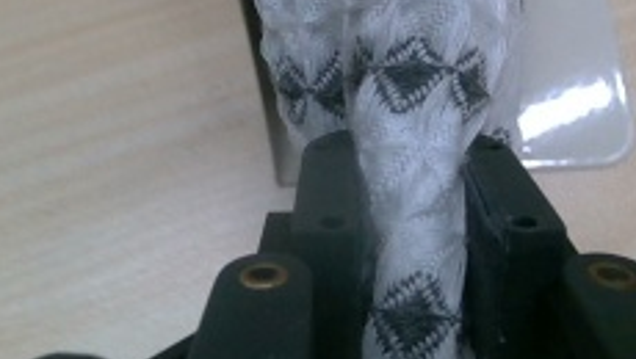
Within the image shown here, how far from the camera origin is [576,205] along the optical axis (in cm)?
13.5

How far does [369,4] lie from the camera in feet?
0.303

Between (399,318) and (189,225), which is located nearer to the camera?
(399,318)

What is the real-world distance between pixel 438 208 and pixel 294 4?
1.75 inches

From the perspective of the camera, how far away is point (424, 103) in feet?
0.290

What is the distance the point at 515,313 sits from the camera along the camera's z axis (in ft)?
0.257

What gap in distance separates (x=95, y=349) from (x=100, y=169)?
40 mm

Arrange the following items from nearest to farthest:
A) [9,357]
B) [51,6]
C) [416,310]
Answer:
[416,310] → [9,357] → [51,6]

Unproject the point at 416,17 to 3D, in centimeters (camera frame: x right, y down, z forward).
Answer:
(1.5, -2.5, 8.9)

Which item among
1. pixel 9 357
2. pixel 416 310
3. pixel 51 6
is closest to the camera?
pixel 416 310

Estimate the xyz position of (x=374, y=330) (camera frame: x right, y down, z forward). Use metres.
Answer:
(0.008, 0.021, 0.083)

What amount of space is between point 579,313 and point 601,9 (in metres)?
0.107

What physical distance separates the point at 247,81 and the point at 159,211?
0.037 m

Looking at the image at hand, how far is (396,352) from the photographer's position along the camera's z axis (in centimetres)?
8.2

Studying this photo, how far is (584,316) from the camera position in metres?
0.067

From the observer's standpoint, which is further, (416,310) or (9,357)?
(9,357)

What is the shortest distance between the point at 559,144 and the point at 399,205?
0.226 feet

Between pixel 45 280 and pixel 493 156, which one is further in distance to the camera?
pixel 45 280

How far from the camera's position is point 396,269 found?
0.084 metres

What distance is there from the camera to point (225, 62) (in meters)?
0.148

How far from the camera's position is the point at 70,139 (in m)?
0.144

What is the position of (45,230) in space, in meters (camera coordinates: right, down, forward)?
(-0.061, 0.011, 0.138)

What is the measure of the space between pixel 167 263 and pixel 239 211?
0.063 ft
